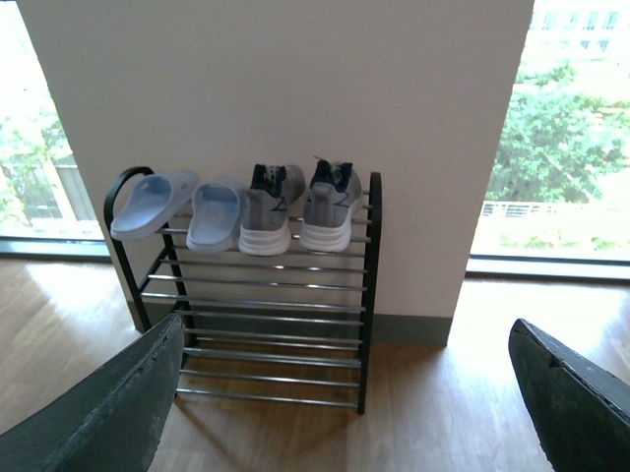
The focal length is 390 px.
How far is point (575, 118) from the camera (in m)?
1.058
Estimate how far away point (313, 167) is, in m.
0.722
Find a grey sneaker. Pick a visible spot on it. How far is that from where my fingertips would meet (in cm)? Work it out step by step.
Where the fingertips would meet: pixel (346, 328), depth ≈ 10.0 cm
Grey sneaker: pixel (279, 186), depth ≈ 63.1 cm
Ahead = object depth − fingertip depth = 63.1 − 10.0 = 53.1 cm
Right of the fingertips ≈ -6.6 cm
Down from the fingertips ≈ -11.0 cm
Straight-line distance = √(ahead² + right² + down²) = √(53.1² + (-6.6)² + (-11.0)²) = 54.6 cm
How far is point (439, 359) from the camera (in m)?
1.015
